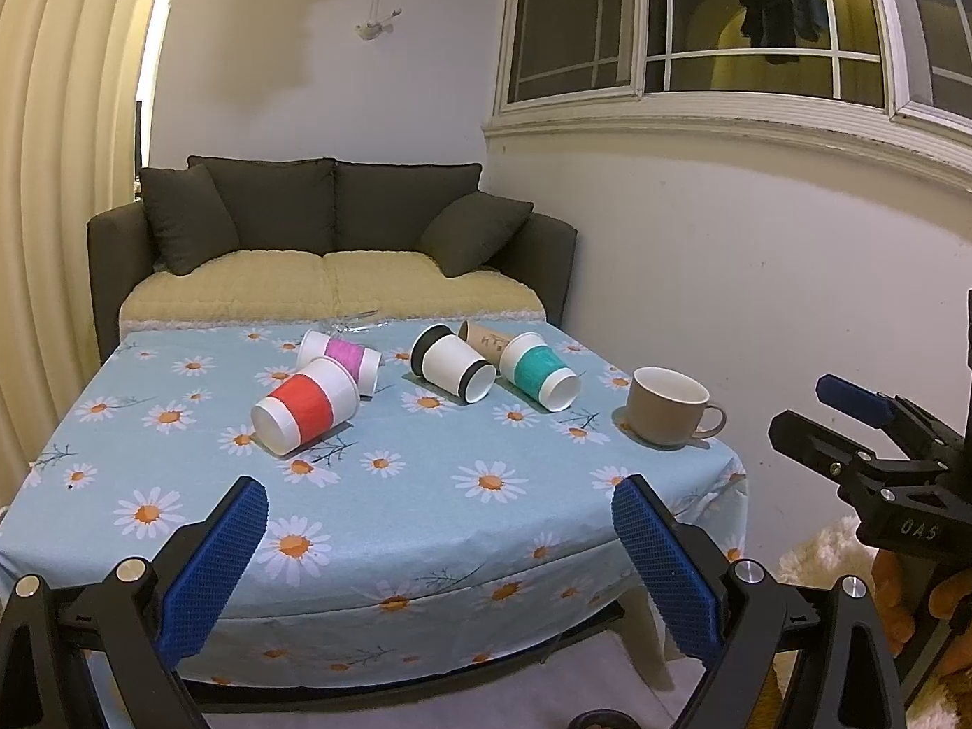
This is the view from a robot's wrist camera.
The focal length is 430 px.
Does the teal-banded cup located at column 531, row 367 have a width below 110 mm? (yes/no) yes
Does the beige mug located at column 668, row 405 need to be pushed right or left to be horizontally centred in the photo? left
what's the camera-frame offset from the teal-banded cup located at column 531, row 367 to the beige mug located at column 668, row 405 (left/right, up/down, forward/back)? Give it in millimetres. right 142; down 41; back 94
